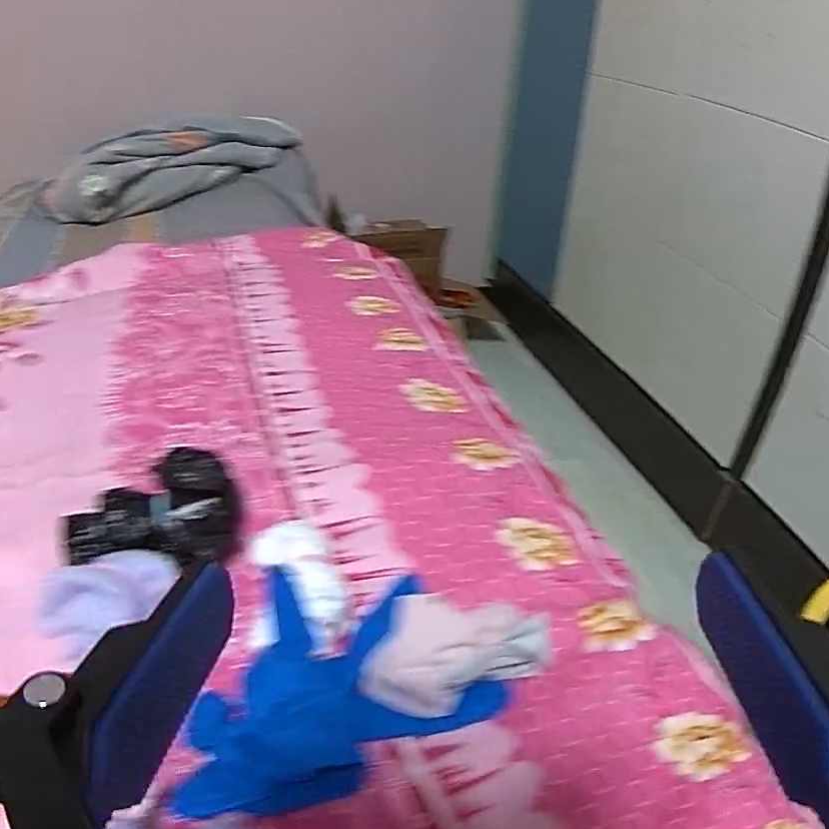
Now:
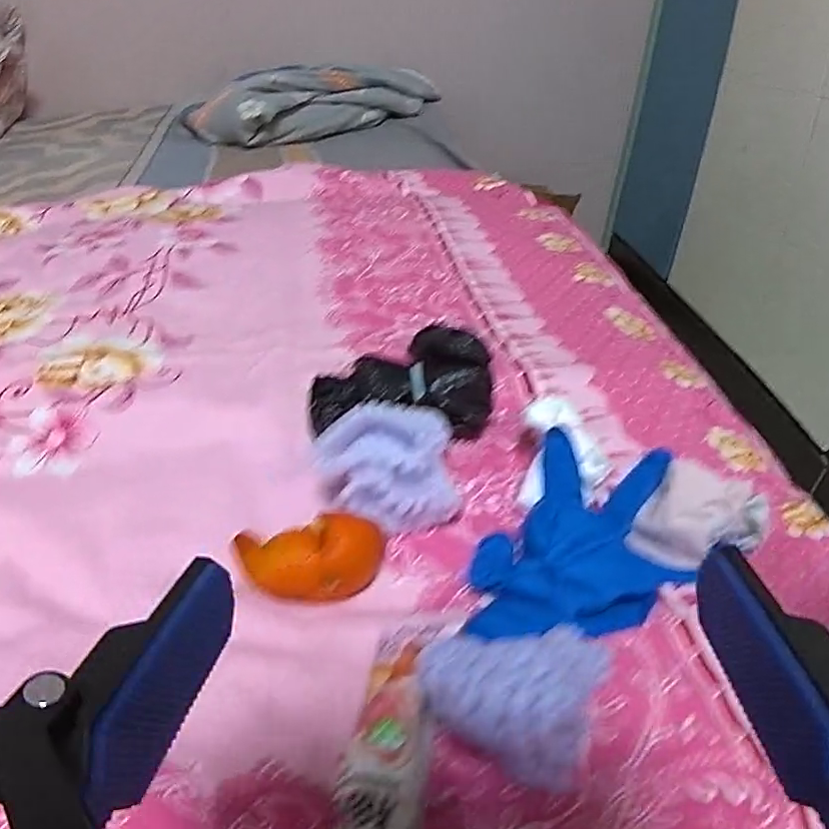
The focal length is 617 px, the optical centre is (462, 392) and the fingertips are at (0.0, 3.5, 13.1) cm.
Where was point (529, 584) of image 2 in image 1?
[227, 753]
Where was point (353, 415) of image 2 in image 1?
[65, 574]
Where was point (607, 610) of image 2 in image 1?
[314, 779]
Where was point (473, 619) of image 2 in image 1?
[174, 790]
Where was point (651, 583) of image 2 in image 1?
[377, 743]
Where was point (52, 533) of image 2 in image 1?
out of view
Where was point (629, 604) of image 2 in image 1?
[339, 772]
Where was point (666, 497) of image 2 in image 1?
[394, 643]
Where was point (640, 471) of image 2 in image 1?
[387, 602]
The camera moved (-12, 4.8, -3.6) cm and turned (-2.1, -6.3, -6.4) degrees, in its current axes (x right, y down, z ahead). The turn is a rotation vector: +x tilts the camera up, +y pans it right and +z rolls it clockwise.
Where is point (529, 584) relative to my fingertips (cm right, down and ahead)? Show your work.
In image 1: (227, 753)
Lens distortion: too large to triangulate
Estimated depth ≈ 26.4 cm
Right of the camera ≈ 3.0 cm
Down from the camera ≈ 8.5 cm
From the fingertips = (right, down, depth) - fingertips = (3.0, 8.5, 26.4) - (0.0, 3.5, 13.1) = (3.0, 5.0, 13.3) cm
Is that point where the fingertips would close? no
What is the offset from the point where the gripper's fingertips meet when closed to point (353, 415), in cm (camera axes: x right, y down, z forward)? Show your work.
In image 1: (65, 574)
Lens distortion: too large to triangulate
Estimated depth ≈ 29.4 cm
Right of the camera = (x - centre x) * depth / focal length = (353 - 462) * 29.4 / 617 = -5.2 cm
Down from the camera = (y - centre y) * depth / focal length = (415 - 392) * 29.4 / 617 = 1.1 cm
From the fingertips = (right, down, depth) - fingertips = (-5.2, 1.1, 29.4) - (0.0, 3.5, 13.1) = (-5.2, -2.4, 16.3) cm
Is that point where the fingertips would close? no
